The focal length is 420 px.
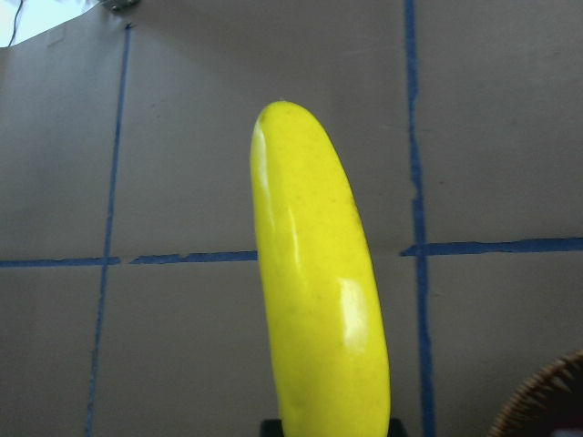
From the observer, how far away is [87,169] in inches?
23.63

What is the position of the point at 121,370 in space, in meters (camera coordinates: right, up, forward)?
(-0.203, -0.183, 0.499)

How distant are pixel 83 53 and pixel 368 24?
1.545ft

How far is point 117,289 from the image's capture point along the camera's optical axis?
0.53 m

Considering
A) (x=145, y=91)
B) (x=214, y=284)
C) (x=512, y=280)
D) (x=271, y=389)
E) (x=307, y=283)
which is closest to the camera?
(x=307, y=283)

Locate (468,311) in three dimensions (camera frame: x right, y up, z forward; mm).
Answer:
(141, -76, 338)

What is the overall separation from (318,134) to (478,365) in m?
0.25

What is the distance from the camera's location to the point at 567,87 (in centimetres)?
33.4

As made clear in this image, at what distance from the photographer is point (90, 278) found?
1.819ft

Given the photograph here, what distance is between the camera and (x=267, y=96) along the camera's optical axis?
0.47 metres

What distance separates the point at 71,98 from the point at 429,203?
22.42 inches

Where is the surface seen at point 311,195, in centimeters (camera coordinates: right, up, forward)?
(0.7, 0.8, 15.6)

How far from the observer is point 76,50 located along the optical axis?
2.198ft

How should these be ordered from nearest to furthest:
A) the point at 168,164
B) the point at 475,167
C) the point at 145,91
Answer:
the point at 475,167
the point at 168,164
the point at 145,91

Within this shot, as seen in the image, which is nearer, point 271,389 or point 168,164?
point 271,389

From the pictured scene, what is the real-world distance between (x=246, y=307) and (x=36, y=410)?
356mm

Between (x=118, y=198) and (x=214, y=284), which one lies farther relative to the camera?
(x=118, y=198)

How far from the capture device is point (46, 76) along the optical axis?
700mm

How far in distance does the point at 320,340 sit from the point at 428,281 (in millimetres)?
249

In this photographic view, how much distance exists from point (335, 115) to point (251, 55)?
5.66 inches

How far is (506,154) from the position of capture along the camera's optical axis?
347 millimetres

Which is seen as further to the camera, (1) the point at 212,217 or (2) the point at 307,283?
(1) the point at 212,217

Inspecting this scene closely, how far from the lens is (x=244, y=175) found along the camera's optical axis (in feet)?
1.54
